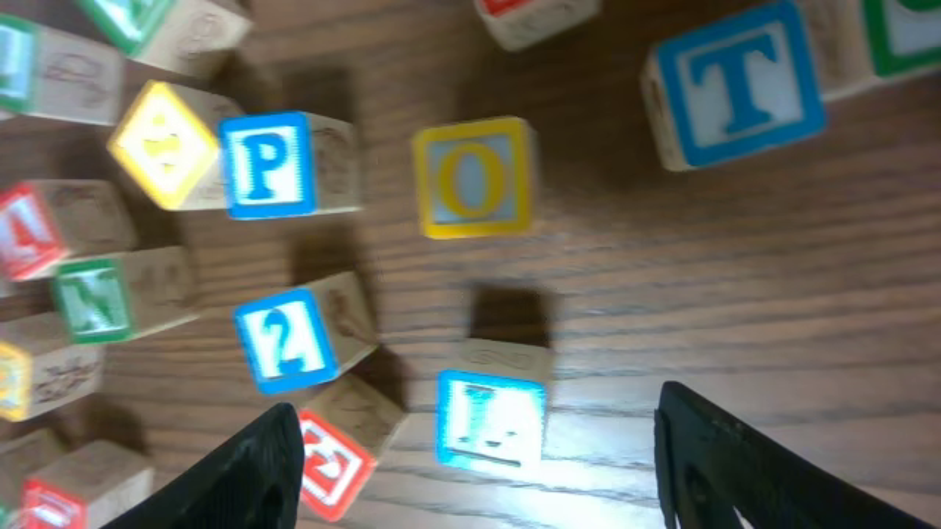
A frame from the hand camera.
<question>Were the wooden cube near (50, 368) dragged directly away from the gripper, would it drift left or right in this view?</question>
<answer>left</answer>
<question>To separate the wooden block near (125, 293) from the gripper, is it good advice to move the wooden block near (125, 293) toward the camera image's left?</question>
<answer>yes</answer>
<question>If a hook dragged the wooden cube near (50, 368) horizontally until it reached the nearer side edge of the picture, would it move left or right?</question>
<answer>left</answer>
